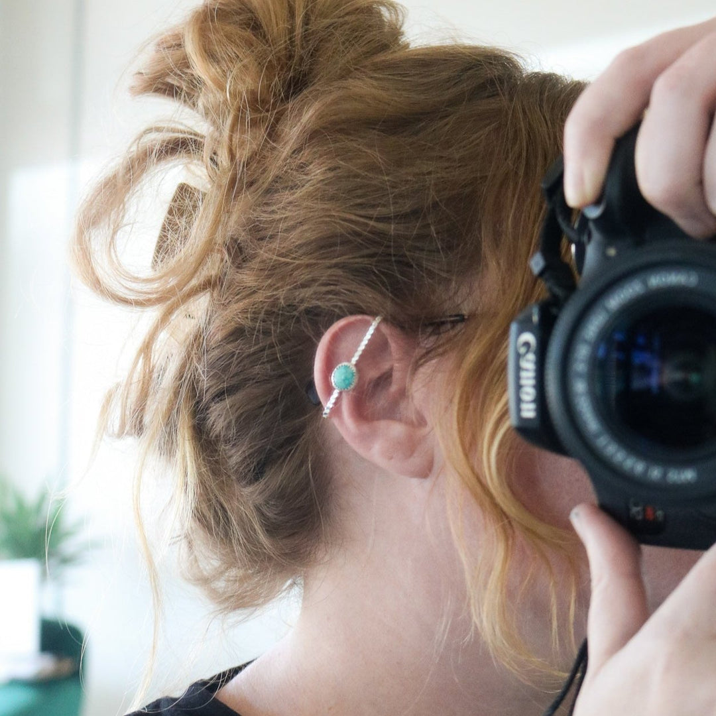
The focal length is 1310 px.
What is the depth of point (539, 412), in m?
0.367
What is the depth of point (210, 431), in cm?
50.9
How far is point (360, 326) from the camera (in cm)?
46.9
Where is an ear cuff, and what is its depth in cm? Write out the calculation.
Pixel: (348, 370)
Endpoints: (323, 416), (378, 315)
Apparent span = sqrt((378 - 323)**2 + (416 - 315)**2) = 115 px
Real span ~ 4.1 cm
Depth = focal length * real span / apparent span = 1310 * 4.1 / 115 = 46.7 cm
